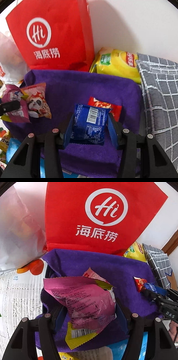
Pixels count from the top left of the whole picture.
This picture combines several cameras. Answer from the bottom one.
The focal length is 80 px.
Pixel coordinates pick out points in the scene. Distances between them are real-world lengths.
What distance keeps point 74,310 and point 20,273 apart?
0.603 ft

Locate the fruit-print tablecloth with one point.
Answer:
[3, 291]

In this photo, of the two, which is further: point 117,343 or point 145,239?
point 145,239

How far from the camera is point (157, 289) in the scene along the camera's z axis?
0.567 ft

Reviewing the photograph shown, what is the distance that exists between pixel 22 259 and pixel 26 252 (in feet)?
0.066

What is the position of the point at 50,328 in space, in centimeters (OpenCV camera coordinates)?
(-3.4, 5.0, 5.5)

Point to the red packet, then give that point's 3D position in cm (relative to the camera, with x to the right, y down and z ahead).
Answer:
[140,283], at (15.5, 3.5, 21.7)

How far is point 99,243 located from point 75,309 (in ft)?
0.538

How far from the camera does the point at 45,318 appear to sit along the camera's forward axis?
6.2 centimetres

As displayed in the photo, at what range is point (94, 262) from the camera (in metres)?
0.225

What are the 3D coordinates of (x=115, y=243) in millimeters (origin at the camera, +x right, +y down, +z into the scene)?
(66, -71, 199)

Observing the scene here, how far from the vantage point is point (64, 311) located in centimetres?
8.5

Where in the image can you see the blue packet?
(151, 286)

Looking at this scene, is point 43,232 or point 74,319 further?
point 43,232

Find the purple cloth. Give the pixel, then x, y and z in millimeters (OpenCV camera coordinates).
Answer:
(92, 264), at (10, -18, 224)

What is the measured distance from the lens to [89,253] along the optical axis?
0.682 feet

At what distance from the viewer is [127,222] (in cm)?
14.8

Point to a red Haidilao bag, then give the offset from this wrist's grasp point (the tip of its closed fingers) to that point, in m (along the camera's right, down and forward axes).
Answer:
(92, 216), offset (0.004, -0.149, 0.009)

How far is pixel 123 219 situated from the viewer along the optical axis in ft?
0.469

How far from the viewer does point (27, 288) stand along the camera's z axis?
151 millimetres

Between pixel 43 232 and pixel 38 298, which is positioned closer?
pixel 38 298

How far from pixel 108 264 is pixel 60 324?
0.663 feet

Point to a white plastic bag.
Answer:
(10, 230)
